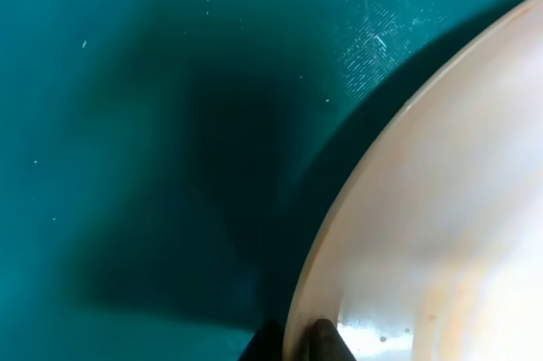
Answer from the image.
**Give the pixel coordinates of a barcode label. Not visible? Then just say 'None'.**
None

**At which pixel can you see a plate, and how far away, in inches? Not visible? Then just say 'None'.**
x=507, y=202, 3.5 inches

